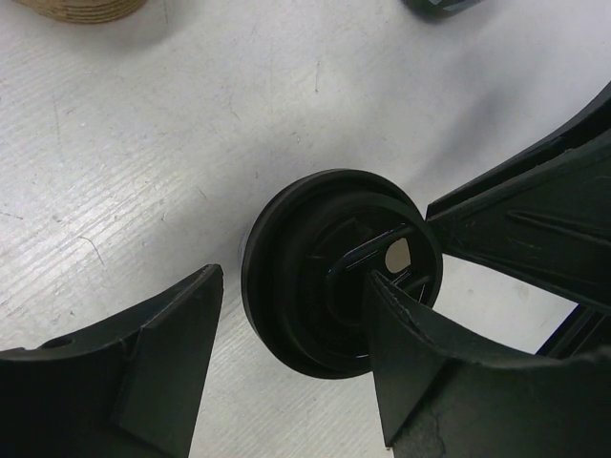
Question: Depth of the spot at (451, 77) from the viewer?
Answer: 28.4 centimetres.

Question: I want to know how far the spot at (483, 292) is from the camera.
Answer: 30.5 centimetres.

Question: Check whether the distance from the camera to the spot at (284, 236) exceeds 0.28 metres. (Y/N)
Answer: N.

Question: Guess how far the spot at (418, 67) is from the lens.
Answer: 27.5 centimetres.

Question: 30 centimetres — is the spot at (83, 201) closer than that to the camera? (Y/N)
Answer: Y.

